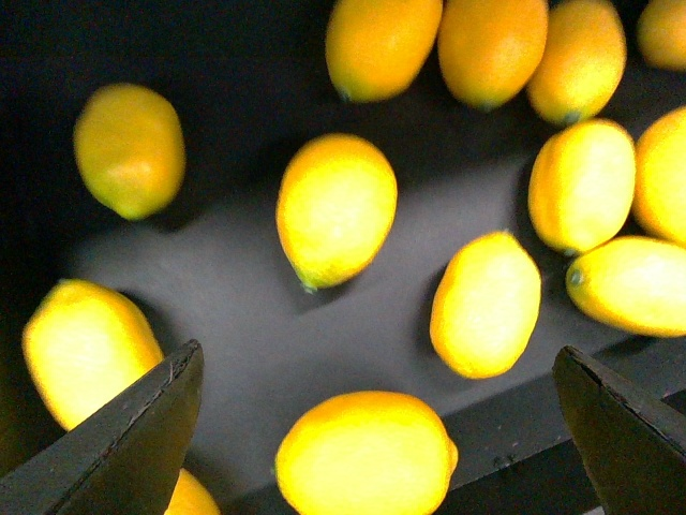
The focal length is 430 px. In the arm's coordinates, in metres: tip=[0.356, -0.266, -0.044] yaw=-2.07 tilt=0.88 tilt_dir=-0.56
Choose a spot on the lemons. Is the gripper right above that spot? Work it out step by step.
Lemons: at (334, 209)
Spot straight below the gripper: (334, 393)
Error right in the picture ≈ -0.006 m
Error up in the picture ≈ 0.081 m
Picture right, in the arm's axes = (cos(yaw), sin(yaw)) = (cos(-2.07), sin(-2.07)) = (-0.479, -0.878)
Picture up, in the arm's axes = (-sin(yaw), cos(yaw)) = (0.878, -0.479)
Move = error right · picture right + error up · picture up = -0.006 · (-0.479, -0.878) + 0.081 · (0.878, -0.479) = (0.074, -0.034) m
Goal = tip + move = (0.356, -0.266) + (0.074, -0.034) = (0.430, -0.300) m
Length of the move = √(0.074² + (-0.034)²) = 0.081 m
Lined up (within 0.02 m)? 0.081 ≥ 0.02, so no
